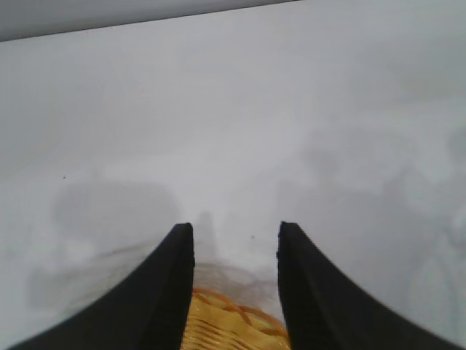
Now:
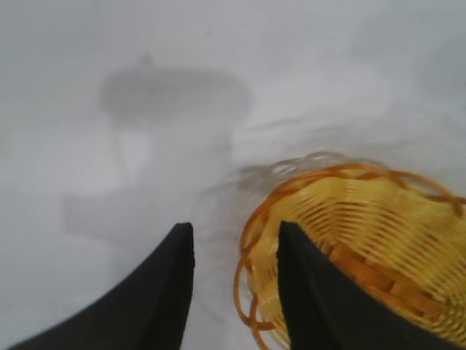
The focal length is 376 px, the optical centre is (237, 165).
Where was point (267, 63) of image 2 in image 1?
[106, 209]
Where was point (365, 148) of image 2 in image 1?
hidden
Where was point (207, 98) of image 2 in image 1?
[51, 240]
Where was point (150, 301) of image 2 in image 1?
on the gripper
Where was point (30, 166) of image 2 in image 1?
out of view
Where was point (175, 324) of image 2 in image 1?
on the gripper
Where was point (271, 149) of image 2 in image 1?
[106, 281]
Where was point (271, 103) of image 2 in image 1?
[107, 242]
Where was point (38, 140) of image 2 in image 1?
out of view
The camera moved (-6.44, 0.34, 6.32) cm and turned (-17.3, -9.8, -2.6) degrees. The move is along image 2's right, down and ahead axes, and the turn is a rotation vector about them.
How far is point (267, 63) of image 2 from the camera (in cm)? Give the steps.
Same point in image 1: (106, 209)
Lens distortion: small
Without the rotation = (106, 209) rotated by (17.3, 9.8, 2.6) degrees = (175, 90)
Parallax in x = 175 - 267 = -92 px
Pixels from centre = 175 - 237 = -62 px
Depth = (focal length · move right - pixels from centre · move ahead) / parallax = (376 · (-6.44) - (-62) · 6.32) / (-92) = (-2421.44 - (-391.84)) / (-92) = -2029.6 / (-92) = 22.1 cm
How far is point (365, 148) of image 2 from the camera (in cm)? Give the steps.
Same point in image 1: hidden, so can't triangulate
Depth ≈ 21.6 cm
